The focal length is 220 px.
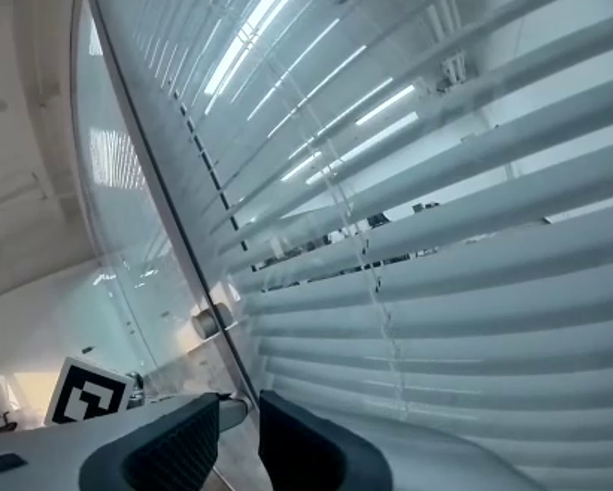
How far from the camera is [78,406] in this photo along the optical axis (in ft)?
0.293

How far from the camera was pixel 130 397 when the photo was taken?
0.126 meters

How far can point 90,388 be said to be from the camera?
0.103 m

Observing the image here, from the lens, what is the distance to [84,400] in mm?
95

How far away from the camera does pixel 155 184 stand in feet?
0.732

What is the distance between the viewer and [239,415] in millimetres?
188

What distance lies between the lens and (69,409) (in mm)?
83
